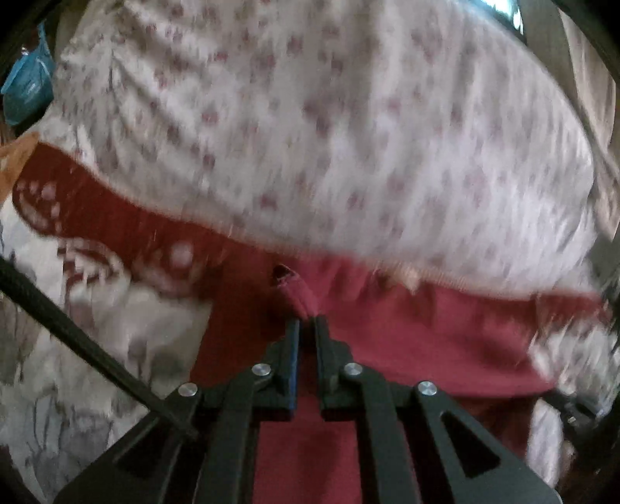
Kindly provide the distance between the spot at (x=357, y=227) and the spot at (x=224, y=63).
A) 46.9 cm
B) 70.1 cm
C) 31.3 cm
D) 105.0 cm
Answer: C
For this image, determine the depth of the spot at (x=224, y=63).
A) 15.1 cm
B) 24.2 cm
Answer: B
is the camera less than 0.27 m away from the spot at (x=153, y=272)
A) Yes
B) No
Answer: A
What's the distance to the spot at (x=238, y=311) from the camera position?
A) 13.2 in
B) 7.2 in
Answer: B
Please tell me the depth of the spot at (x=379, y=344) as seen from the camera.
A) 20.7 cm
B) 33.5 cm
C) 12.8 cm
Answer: A
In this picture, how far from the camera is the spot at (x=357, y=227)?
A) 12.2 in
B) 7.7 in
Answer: A
